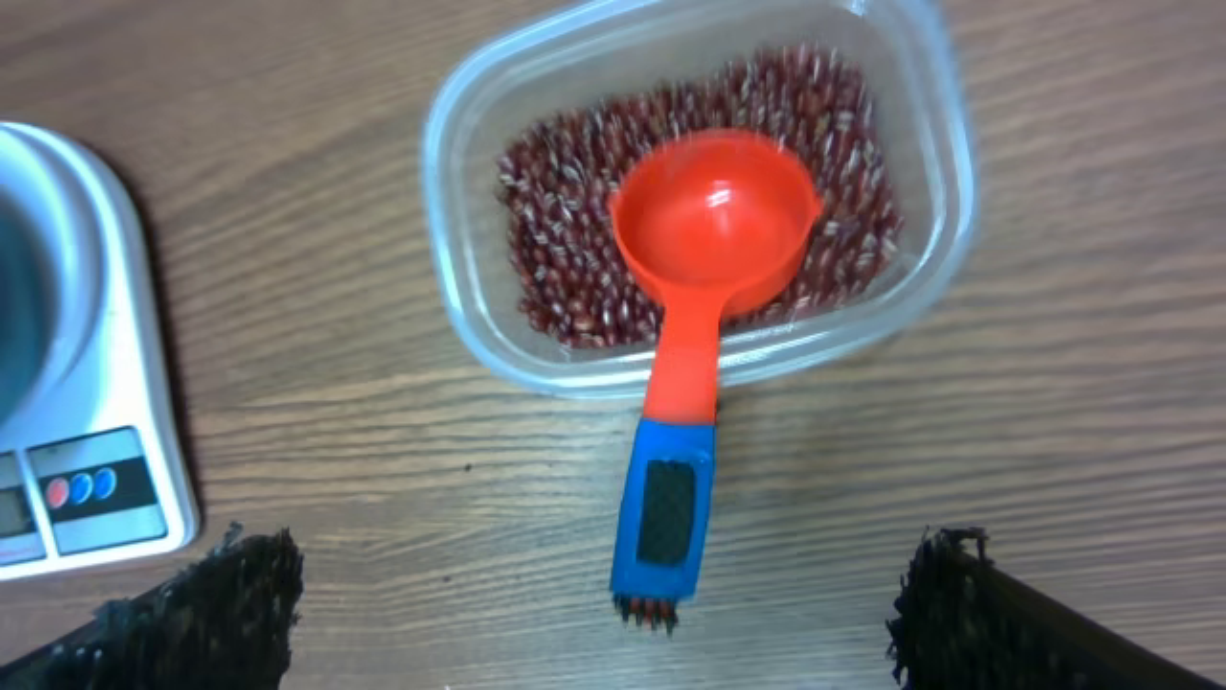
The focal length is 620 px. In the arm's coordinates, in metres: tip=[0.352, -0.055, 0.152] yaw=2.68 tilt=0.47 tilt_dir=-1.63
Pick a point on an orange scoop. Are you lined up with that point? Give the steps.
Orange scoop: pixel (717, 204)
Spot straight below the gripper: (659, 475)
Offset right in the image: about 0.013 m
Offset up in the image: about 0.084 m
Image right, in the arm's axes = (cos(yaw), sin(yaw)) = (cos(2.68), sin(2.68)) = (-0.895, 0.445)
Image up, in the arm's axes = (-sin(yaw), cos(yaw)) = (-0.445, -0.895)
Move = offset right * image right + offset up * image up = 0.013 * (-0.895, 0.445) + 0.084 * (-0.445, -0.895) = (-0.049, -0.069) m
Target = tip + move = (0.352, -0.055) + (-0.049, -0.069) = (0.303, -0.124) m
Distance to move = sqrt((-0.049)^2 + (-0.069)^2) = 0.085 m
Lined up (within 0.02 m)? 0.085 >= 0.02, so no
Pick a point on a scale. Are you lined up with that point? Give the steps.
Scale: pixel (96, 487)
Spot straight below the gripper: (659, 475)
Offset right in the image: about -0.278 m
Offset up in the image: about -0.038 m
Image right, in the arm's axes = (cos(yaw), sin(yaw)) = (cos(2.68), sin(2.68)) = (-0.895, 0.445)
Image up, in the arm's axes = (-sin(yaw), cos(yaw)) = (-0.445, -0.895)
Move = offset right * image right + offset up * image up = -0.278 * (-0.895, 0.445) + (-0.038) * (-0.445, -0.895) = (0.266, -0.090) m
Target = tip + move = (0.352, -0.055) + (0.266, -0.090) = (0.618, -0.145) m
Distance to move = sqrt(0.266^2 + (-0.090)^2) = 0.281 m
Lined up (within 0.02 m)? 0.281 >= 0.02, so no
